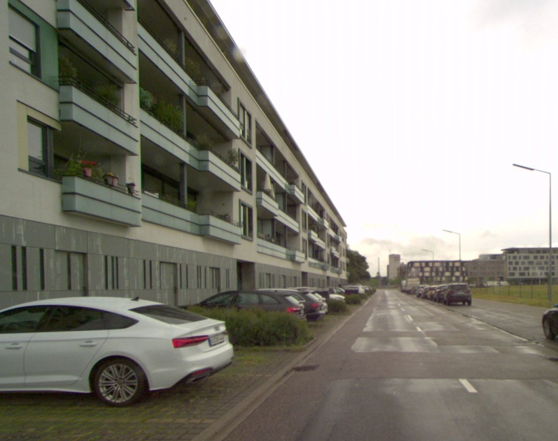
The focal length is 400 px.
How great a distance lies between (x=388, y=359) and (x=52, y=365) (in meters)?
5.87

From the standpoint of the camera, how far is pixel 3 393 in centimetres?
588

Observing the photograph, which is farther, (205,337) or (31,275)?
(31,275)

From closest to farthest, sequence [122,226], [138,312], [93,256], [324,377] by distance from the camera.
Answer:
[138,312], [324,377], [93,256], [122,226]

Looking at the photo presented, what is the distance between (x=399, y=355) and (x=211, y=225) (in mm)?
16801

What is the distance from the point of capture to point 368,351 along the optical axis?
31.4 ft

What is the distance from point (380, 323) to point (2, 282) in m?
12.2

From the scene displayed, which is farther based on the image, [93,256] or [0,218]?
[93,256]

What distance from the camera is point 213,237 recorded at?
24.3 m

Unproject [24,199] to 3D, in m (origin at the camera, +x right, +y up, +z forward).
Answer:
(-6.69, 0.38, 13.74)

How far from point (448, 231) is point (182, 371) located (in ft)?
168

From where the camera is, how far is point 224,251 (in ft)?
88.2

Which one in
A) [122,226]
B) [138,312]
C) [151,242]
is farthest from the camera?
[151,242]

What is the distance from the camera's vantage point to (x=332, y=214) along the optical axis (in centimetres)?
7871

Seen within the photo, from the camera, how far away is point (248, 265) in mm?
32929

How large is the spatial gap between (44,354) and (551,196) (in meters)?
25.4

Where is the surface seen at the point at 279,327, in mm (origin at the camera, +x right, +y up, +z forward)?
(54, -2715, 10343)

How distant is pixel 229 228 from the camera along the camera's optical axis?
26.7 metres

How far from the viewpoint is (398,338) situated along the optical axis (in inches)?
468

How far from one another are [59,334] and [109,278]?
10896 mm

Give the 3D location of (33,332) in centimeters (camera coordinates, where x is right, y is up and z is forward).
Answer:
(-308, -154, 617)

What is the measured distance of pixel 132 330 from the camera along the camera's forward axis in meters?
5.88

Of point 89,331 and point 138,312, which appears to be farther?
point 138,312
